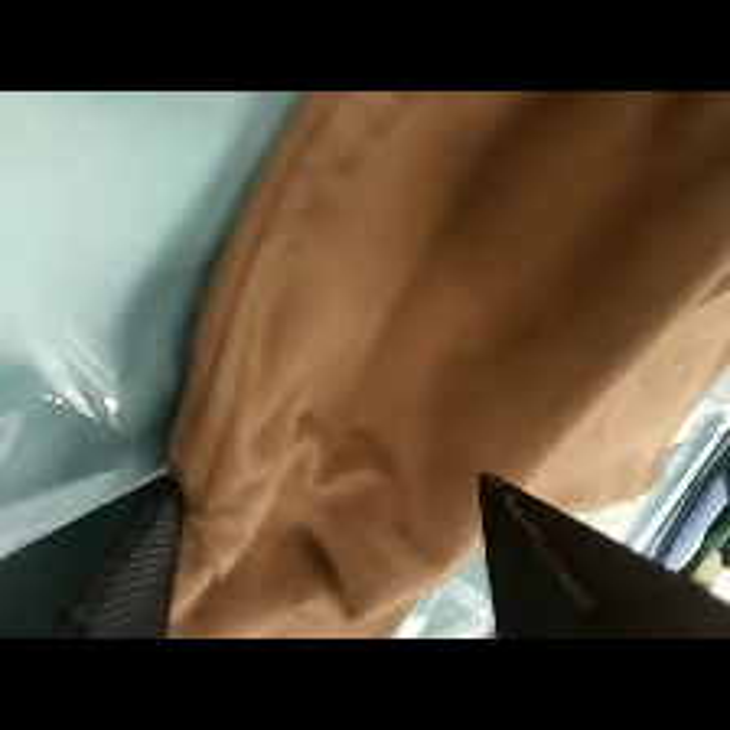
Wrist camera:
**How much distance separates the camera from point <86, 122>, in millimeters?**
Approximately 108mm.

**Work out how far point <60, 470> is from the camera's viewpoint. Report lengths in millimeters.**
Approximately 142mm.

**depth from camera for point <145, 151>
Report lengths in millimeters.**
Approximately 117mm.

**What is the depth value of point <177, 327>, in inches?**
Approximately 5.6in.

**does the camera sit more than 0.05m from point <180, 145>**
Yes.

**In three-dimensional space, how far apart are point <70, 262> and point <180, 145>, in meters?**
Approximately 0.025m.

